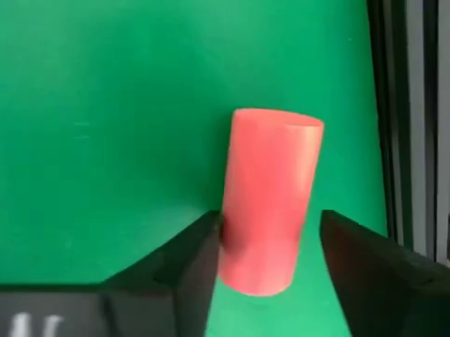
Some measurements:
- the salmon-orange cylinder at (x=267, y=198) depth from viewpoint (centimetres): 9.2
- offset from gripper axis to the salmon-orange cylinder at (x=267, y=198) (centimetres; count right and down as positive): -0.3, -1.5
